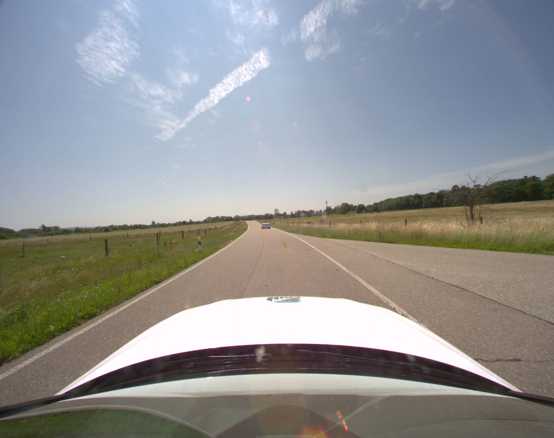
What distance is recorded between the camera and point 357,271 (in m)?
5.90

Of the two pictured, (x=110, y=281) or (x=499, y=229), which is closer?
(x=110, y=281)

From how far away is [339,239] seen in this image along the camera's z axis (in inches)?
612

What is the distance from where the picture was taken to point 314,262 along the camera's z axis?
732 centimetres

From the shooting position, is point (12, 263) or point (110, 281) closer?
point (110, 281)

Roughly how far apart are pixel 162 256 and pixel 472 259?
12.4m

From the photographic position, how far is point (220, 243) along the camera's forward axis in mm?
17858

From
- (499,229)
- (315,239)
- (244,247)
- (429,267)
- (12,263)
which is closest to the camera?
(429,267)

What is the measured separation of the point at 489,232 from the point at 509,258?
121 inches

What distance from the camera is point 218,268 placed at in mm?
7579

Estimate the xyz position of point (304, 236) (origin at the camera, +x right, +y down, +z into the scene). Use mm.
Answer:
(2245, 1703, 19757)

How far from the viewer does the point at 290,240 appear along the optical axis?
623 inches

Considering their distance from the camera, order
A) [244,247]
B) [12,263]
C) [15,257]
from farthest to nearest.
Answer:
[15,257]
[12,263]
[244,247]

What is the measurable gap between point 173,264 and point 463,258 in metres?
10.8

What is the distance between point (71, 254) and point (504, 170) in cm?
3573

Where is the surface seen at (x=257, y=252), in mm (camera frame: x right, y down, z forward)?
(-1202, 1702, 10466)

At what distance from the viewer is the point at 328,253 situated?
9152 millimetres

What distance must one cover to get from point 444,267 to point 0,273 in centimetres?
1531

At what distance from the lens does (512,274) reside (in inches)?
204

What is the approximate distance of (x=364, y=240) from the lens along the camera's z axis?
13327mm

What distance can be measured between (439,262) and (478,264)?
93 cm

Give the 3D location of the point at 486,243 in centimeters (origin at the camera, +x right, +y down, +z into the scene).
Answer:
(868, 108, 874)
